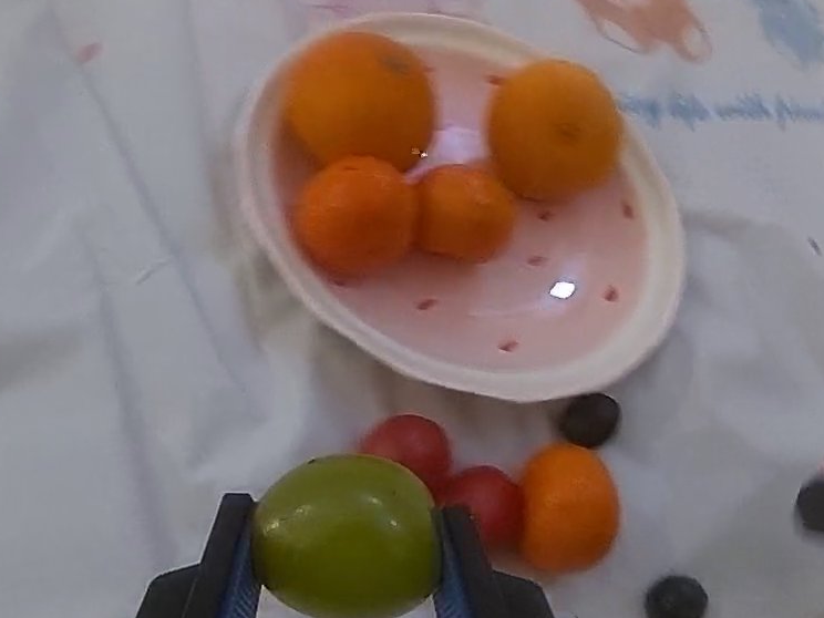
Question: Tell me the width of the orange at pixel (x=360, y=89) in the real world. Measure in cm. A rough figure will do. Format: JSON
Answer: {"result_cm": 6}

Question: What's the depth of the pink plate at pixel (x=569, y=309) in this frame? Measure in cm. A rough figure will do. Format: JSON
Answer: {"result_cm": 28}

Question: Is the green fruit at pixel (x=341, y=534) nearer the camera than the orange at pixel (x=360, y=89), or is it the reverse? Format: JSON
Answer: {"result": "green fruit"}

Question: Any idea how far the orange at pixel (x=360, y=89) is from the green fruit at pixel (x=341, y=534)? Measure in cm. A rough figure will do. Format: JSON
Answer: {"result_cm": 18}

